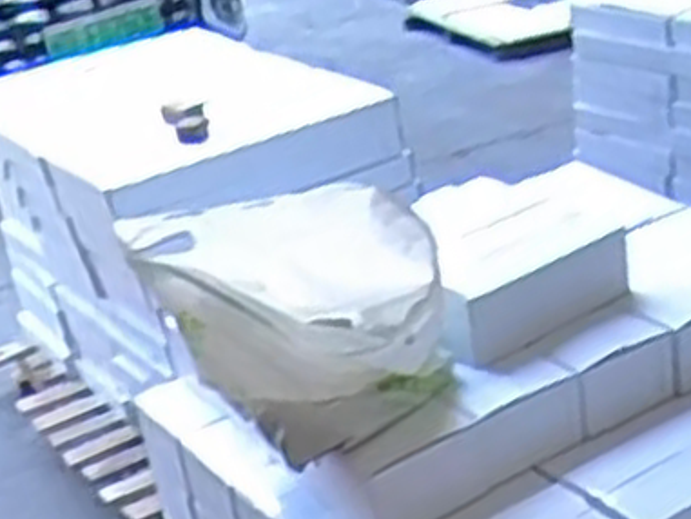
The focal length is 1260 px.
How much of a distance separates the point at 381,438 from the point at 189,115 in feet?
4.54

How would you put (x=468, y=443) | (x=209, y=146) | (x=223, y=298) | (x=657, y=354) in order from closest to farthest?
(x=223, y=298)
(x=468, y=443)
(x=657, y=354)
(x=209, y=146)

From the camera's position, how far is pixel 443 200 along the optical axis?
2112mm

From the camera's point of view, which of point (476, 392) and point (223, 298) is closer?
point (223, 298)

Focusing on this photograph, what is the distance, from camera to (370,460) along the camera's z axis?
1658 millimetres

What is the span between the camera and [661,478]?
176.4 cm

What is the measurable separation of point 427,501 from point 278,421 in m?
0.23

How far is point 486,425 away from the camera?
1.68 metres

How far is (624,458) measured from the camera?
1.77 m

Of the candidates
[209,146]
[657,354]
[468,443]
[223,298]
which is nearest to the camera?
[223,298]

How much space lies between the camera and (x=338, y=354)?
154.4cm

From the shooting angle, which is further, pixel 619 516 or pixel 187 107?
pixel 187 107

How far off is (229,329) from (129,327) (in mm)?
1392

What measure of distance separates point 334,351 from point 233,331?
0.413ft

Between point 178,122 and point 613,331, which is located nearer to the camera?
point 613,331

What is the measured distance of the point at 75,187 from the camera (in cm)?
274.3

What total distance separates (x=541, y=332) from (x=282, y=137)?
1042mm

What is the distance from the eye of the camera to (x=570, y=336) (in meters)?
1.86

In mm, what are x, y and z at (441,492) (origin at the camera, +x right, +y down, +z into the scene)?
(128, 314, 1674)

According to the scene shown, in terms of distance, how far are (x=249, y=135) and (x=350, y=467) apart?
3.818 ft

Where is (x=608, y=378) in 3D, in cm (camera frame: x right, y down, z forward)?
(38.4, 17.3, 180.4)

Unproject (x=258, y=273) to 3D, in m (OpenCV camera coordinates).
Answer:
(-0.112, 0.018, 1.654)

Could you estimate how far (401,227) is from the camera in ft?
5.23
